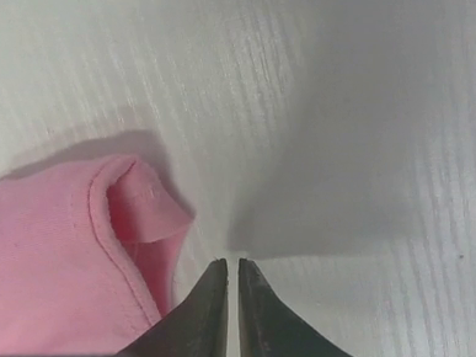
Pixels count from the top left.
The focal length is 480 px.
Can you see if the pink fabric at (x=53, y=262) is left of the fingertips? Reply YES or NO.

YES

